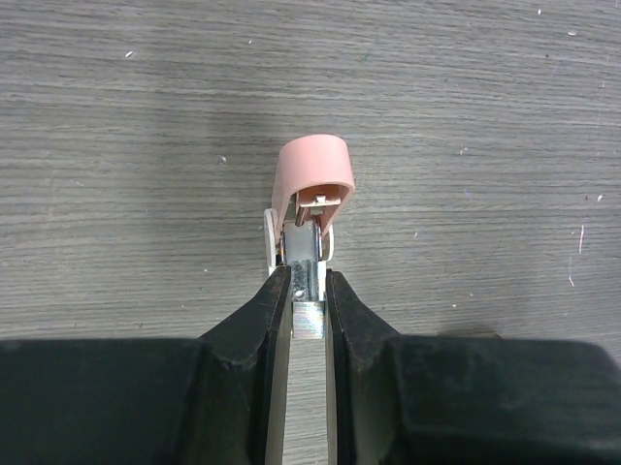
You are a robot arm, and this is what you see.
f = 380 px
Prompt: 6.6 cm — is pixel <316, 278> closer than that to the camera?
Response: no

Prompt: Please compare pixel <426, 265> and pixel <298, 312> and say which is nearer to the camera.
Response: Pixel <298, 312> is nearer the lens.

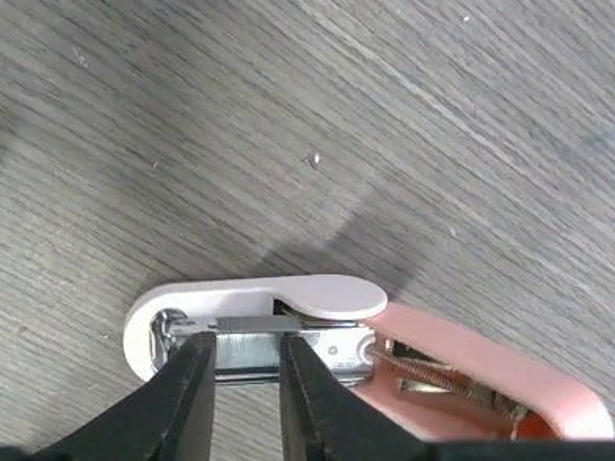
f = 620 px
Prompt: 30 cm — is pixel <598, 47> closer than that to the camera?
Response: yes

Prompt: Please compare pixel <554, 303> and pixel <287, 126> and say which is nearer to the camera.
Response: Pixel <287, 126> is nearer the lens.

